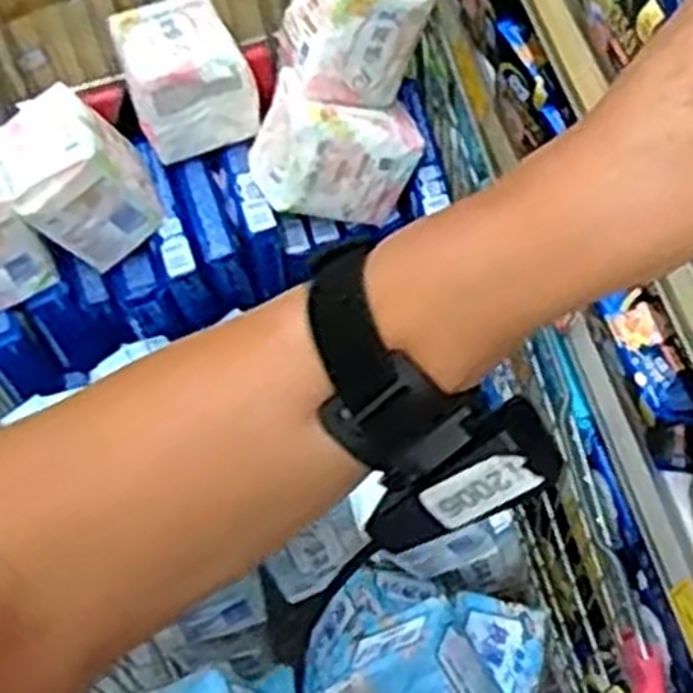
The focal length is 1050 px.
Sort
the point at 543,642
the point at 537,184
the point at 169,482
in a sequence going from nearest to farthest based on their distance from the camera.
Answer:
the point at 537,184, the point at 169,482, the point at 543,642

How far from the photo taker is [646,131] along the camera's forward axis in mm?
281

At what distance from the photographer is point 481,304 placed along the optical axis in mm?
303

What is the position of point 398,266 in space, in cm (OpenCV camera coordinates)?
(1.5, -2.4, 31.4)

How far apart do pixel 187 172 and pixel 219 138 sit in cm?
4.4

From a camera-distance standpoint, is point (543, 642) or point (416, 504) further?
point (543, 642)

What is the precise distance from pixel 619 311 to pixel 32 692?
0.549m

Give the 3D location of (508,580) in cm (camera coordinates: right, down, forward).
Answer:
(15.3, 22.0, 97.7)

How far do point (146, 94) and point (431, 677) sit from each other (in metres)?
0.538

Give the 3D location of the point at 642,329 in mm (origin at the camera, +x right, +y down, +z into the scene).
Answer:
(222, -13, 781)

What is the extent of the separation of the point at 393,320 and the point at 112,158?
618mm

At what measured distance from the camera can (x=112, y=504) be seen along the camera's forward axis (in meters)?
0.342

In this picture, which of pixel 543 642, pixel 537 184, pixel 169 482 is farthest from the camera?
pixel 543 642

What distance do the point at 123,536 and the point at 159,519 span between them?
0.014 metres

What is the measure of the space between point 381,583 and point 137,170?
40.7 cm

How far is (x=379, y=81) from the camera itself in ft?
3.002

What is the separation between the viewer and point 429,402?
0.328 meters

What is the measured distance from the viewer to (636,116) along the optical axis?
28.5cm

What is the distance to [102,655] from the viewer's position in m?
0.374

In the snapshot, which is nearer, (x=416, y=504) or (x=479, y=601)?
(x=416, y=504)

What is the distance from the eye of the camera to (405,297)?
0.311m

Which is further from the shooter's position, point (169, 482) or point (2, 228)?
point (2, 228)

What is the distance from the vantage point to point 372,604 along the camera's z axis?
86.0 cm
